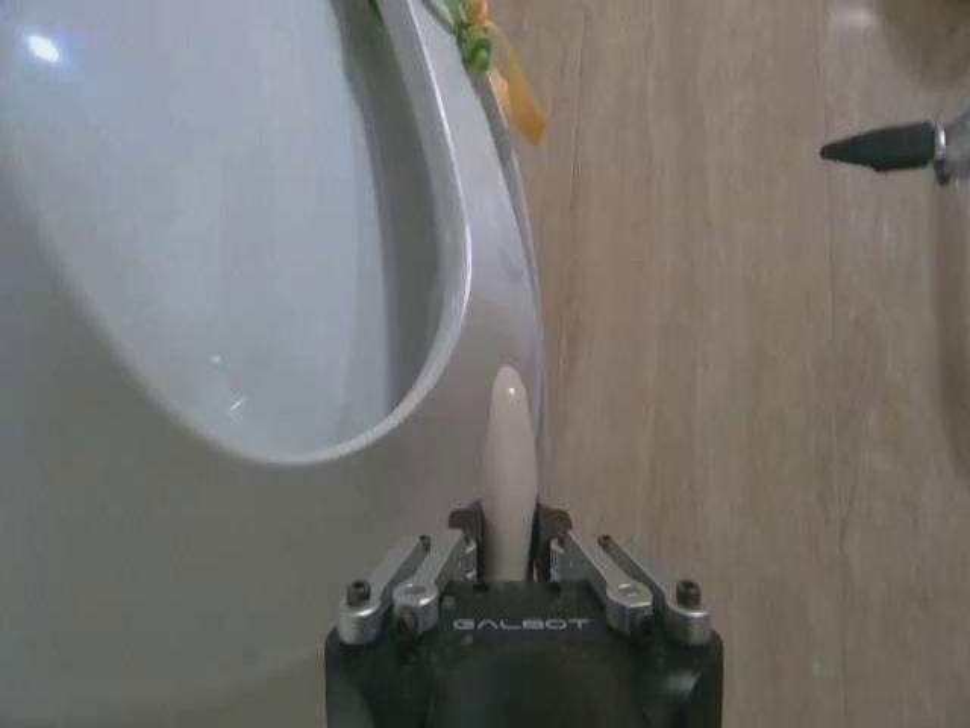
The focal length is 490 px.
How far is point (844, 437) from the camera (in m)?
0.493
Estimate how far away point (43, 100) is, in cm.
18.2
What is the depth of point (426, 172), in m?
0.311
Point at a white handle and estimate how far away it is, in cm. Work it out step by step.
Location: (506, 463)
Edge pixels: (484, 473), (537, 473)
Size in pixels = 537 - 484 = 53 px
Real size ≈ 2.0 cm
Depth = focal length · real size / size in pixels = 490 · 2.0 / 53 = 18.5 cm
